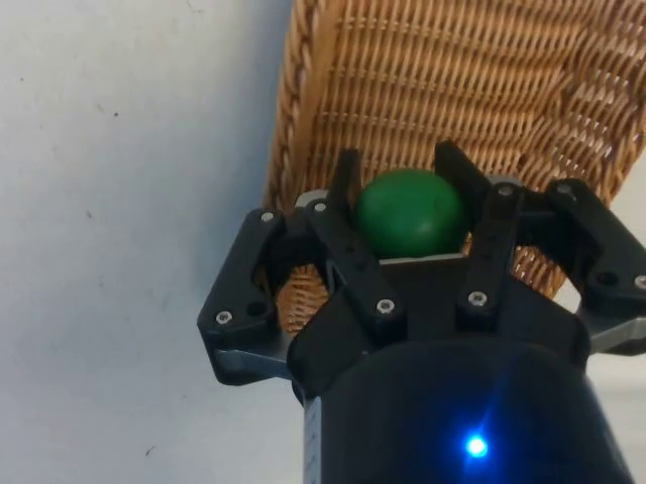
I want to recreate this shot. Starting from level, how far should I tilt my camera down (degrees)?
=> about 50°
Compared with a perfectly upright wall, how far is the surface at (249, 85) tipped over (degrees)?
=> about 90°
